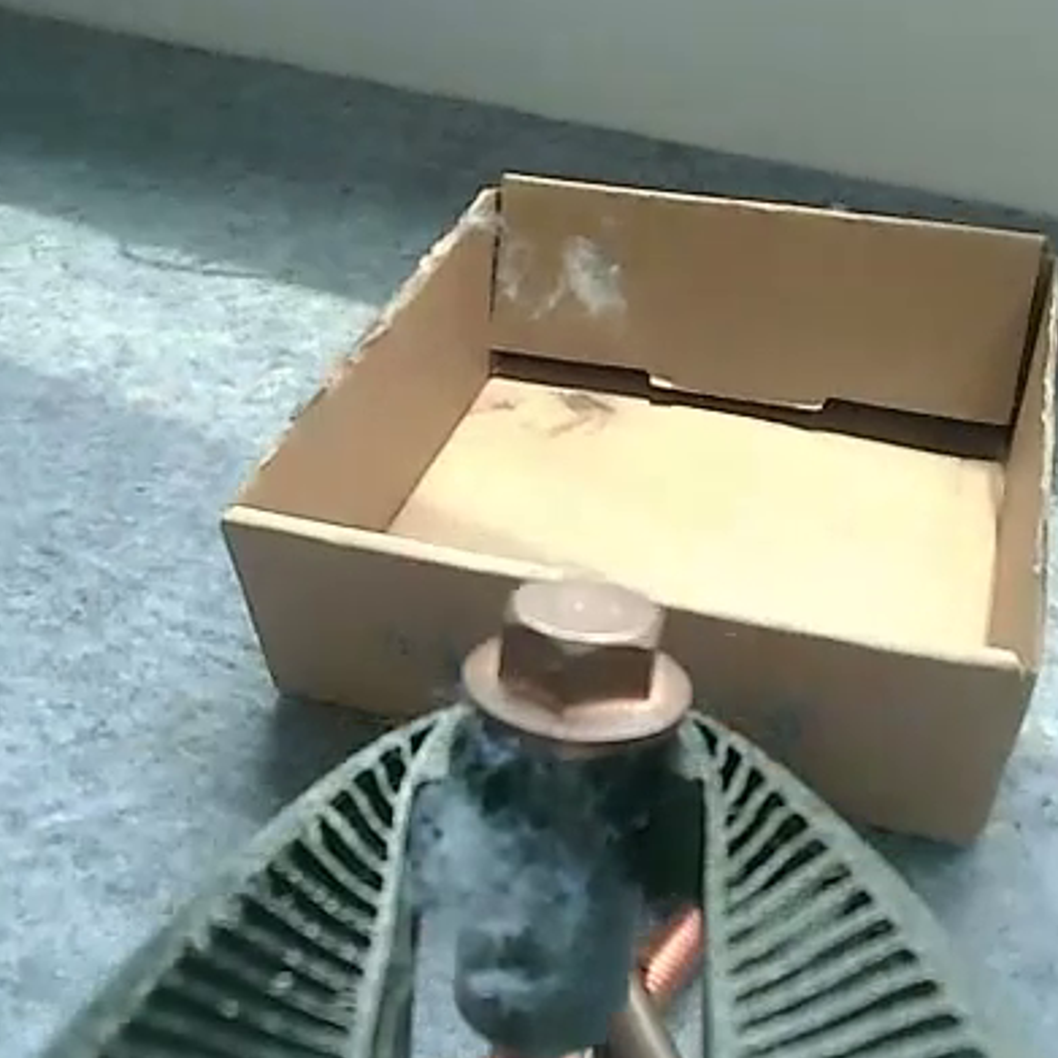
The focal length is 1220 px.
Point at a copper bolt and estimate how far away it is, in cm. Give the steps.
Position in the image: (580, 677)
Endpoints: (504, 621), (681, 719)
Apparent span = sqrt((681 - 504)**2 + (719 - 621)**2) = 202 px
Physical span ~ 1.8 cm
Depth = focal length * physical span / apparent span = 1220 * 1.8 / 202 = 10.9 cm
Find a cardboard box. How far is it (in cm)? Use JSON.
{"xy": [764, 415], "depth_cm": 34.0}
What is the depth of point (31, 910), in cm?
23.0
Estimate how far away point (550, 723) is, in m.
0.103
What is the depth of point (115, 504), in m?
0.321
